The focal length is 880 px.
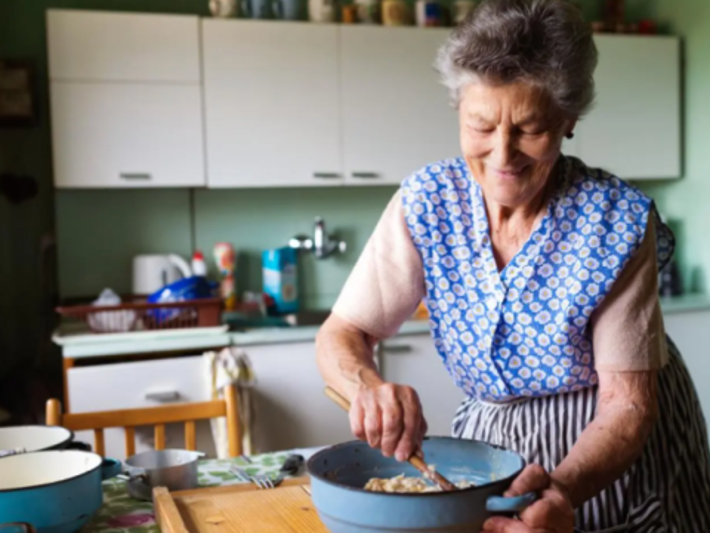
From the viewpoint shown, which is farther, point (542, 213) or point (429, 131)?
point (429, 131)

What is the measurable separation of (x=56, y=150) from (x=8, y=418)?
0.90 meters

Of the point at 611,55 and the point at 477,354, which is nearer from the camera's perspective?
the point at 477,354

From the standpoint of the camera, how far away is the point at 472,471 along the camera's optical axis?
3.85 feet

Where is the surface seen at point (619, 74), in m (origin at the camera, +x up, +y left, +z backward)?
(0.77, -1.06, -3.50)

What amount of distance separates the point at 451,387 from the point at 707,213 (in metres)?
1.31

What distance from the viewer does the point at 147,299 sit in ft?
10.2

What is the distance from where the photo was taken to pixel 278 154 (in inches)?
123

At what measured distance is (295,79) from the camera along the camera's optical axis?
10.3ft

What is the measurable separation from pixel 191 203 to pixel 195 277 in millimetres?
524

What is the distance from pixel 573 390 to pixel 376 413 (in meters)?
0.38

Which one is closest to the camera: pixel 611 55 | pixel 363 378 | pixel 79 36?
pixel 363 378

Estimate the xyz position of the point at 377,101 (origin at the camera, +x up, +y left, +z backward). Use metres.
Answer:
(0.61, -0.08, -3.23)

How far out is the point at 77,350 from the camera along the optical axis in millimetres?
2720

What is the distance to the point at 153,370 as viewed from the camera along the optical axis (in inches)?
108

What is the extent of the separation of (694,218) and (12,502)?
121 inches

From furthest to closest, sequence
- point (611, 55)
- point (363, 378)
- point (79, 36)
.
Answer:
point (611, 55)
point (79, 36)
point (363, 378)

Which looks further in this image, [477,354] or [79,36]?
[79,36]

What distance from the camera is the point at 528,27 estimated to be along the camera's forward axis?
1.15m

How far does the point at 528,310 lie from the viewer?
4.14ft

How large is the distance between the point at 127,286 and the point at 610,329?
95.4 inches

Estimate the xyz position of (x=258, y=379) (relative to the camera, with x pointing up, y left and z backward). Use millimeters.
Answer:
(-366, 312, -2849)

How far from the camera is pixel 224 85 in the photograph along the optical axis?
306cm
